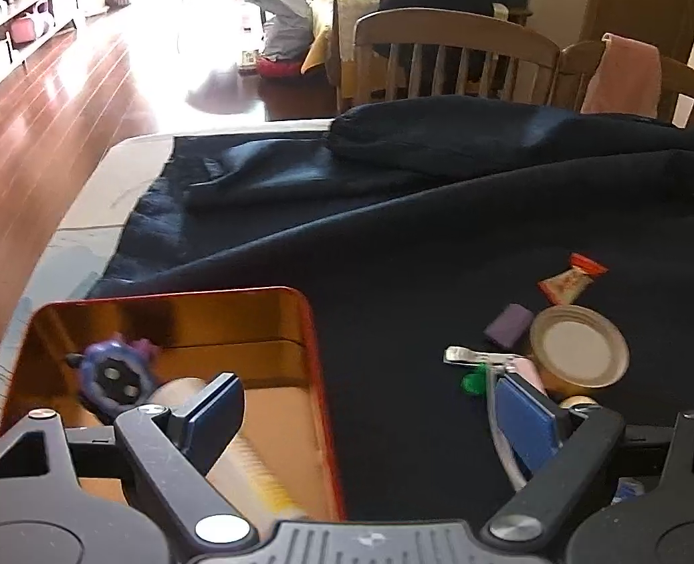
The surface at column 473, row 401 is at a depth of 0.32 meters.
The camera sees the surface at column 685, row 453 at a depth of 0.07 meters.
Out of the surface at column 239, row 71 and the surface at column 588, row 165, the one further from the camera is the surface at column 239, row 71.
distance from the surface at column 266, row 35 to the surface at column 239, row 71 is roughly 0.35 meters
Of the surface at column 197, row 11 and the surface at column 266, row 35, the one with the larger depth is the surface at column 197, row 11.
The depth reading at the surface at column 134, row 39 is 3.16 meters.
